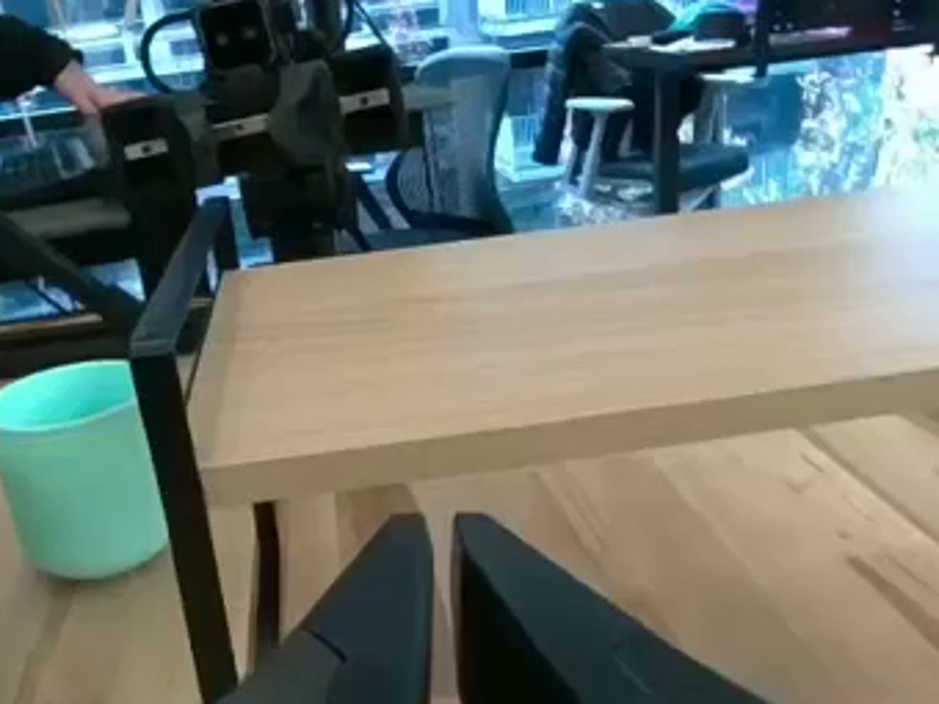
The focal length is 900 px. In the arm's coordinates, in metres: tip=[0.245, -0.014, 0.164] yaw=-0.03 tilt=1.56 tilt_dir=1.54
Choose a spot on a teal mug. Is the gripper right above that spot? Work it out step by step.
Teal mug: pixel (64, 542)
Where the gripper would land: below the image
Offset right in the image ~ -0.170 m
Offset up in the image ~ 0.285 m
Image right, in the arm's axes = (cos(yaw), sin(yaw)) = (cos(-0.03), sin(-0.03)) = (1.000, -0.030)
Image up, in the arm's axes = (-sin(yaw), cos(yaw)) = (0.030, 1.000)
Move = offset right * image right + offset up * image up = -0.170 * (1.000, -0.030) + 0.285 * (0.030, 1.000) = (-0.161, 0.290) m
Target = tip + move = (0.245, -0.014) + (-0.161, 0.290) = (0.084, 0.276) m
Length of the move = sqrt((-0.161)**2 + 0.290**2) = 0.332 m
Lined up (within 0.02 m)? 0.332 >= 0.02, so no
